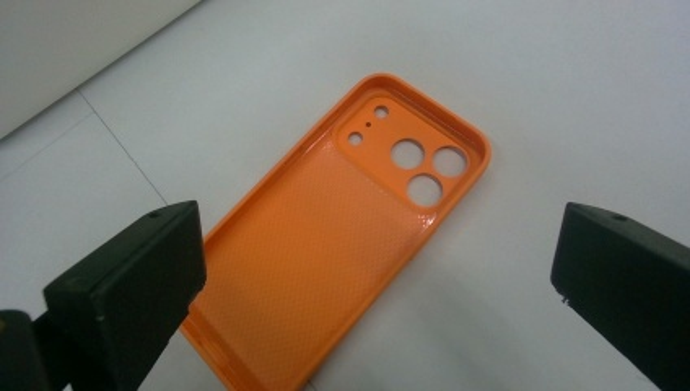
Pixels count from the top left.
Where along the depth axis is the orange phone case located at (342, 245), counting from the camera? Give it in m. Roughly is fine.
0.16 m.
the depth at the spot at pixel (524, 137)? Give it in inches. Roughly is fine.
7 in.
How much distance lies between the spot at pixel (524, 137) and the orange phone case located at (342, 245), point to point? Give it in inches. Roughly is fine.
4 in.
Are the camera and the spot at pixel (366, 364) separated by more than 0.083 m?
Yes.
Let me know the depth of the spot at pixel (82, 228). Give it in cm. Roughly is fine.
18 cm.
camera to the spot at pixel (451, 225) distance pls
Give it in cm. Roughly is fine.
16 cm.
